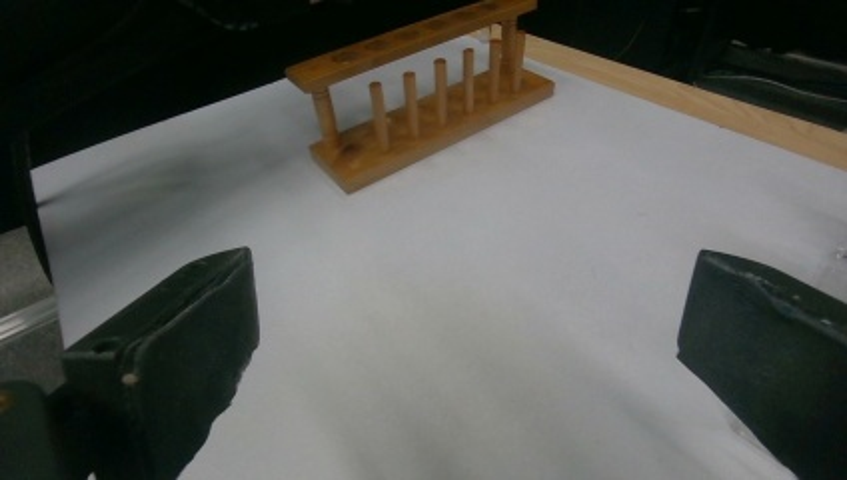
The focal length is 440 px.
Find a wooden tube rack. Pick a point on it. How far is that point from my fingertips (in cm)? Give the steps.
Where the fingertips would meet: at (457, 264), depth ≈ 11.2 cm
Wooden tube rack: at (360, 155), depth ≈ 36.4 cm
Ahead = object depth - fingertip depth = 36.4 - 11.2 = 25.2 cm
Right of the fingertips ≈ -6.1 cm
Down from the fingertips ≈ -7.7 cm
Distance = sqrt(ahead^2 + right^2 + down^2) = sqrt(25.2^2 + (-6.1)^2 + (-7.7)^2) = 27.0 cm
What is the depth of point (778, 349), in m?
0.07
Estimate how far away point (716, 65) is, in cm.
172.9
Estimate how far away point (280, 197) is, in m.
0.36
